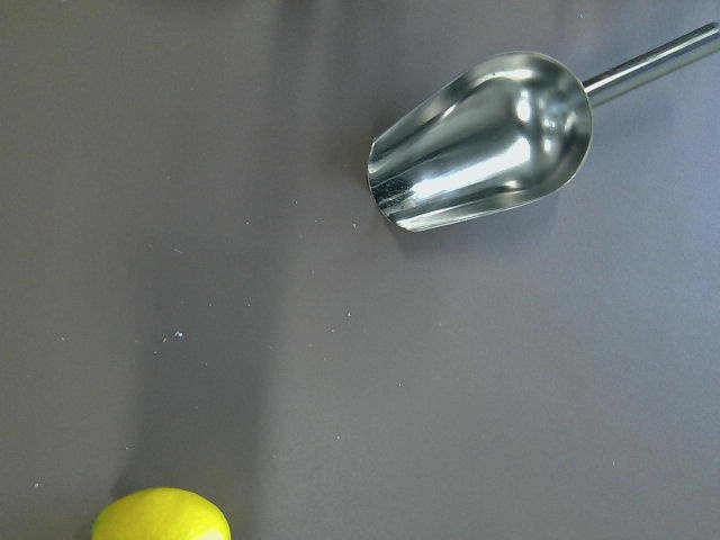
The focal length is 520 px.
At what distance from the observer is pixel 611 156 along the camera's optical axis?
1.232 feet

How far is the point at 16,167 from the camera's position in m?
0.36

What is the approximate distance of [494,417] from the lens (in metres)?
0.37

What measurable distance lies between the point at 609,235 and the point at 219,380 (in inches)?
11.61

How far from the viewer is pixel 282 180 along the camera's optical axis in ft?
1.20

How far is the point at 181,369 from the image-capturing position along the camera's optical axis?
36.1 centimetres

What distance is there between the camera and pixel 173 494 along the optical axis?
32.7 centimetres

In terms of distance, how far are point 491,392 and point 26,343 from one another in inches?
12.76

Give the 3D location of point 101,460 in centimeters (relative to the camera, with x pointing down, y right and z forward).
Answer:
(13.2, -17.9, 35.7)

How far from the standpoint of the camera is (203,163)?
1.194 ft

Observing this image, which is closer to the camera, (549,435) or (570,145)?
(570,145)

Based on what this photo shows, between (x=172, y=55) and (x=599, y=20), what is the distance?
0.31m

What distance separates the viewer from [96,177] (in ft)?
1.18

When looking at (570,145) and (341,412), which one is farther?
(341,412)

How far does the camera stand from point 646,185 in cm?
37.6

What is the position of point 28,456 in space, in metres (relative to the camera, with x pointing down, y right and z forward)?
(0.129, -0.228, 0.355)

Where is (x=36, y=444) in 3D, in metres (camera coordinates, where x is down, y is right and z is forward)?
(0.121, -0.223, 0.355)

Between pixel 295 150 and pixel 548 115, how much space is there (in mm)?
173

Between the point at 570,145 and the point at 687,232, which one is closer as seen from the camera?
the point at 570,145

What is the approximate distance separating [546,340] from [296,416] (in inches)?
7.27

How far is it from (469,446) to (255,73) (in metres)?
0.30
